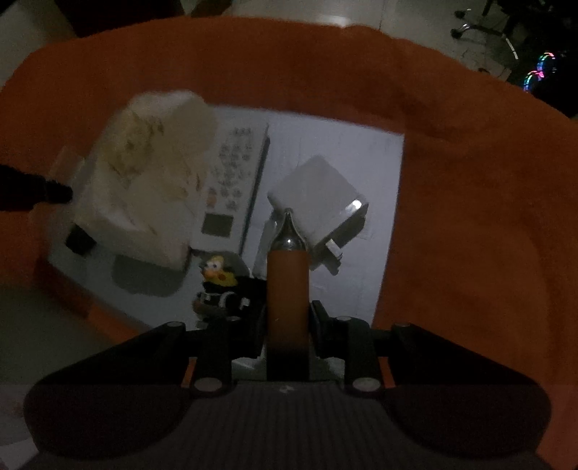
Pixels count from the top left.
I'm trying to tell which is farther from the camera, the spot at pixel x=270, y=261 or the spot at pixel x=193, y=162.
spot at pixel x=193, y=162
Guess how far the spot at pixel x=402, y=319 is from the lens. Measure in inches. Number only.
8.5
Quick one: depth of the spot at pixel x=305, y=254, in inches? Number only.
5.8
